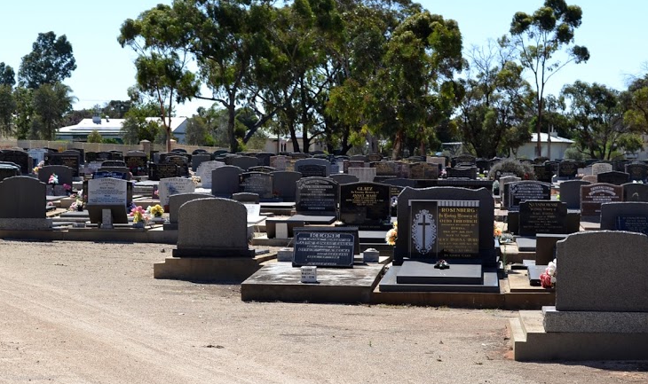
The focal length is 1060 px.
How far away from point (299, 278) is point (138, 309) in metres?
2.48

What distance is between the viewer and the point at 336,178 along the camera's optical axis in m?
26.9

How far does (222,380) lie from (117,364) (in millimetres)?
1092

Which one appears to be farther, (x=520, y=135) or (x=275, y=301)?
(x=520, y=135)

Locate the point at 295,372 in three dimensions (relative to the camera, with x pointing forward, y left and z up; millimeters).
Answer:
(9006, 246, -1536)

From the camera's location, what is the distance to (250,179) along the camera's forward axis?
91.3 feet

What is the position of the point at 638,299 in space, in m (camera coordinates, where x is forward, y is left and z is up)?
(9.89, -2.93, -1.00)

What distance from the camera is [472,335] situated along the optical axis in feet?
36.5

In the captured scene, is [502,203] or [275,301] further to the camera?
[502,203]

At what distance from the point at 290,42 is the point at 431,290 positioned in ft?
198

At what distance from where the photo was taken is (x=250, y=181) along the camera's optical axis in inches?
1094

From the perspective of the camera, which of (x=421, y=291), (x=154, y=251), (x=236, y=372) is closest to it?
(x=236, y=372)

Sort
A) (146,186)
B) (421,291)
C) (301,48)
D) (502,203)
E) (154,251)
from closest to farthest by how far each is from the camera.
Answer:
(421,291) → (154,251) → (502,203) → (146,186) → (301,48)

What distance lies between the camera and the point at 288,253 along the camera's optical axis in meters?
16.0

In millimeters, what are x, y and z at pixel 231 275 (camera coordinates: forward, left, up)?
(15764, 1383, -1244)

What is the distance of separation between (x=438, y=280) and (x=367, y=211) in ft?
18.9

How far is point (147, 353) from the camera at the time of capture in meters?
9.60

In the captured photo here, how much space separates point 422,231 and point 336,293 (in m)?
2.23

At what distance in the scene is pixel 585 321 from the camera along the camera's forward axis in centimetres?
987

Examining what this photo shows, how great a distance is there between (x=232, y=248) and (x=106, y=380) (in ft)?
25.2

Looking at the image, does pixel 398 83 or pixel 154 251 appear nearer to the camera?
pixel 154 251

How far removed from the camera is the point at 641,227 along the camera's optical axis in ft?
54.5

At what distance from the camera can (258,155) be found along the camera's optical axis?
50.9 m
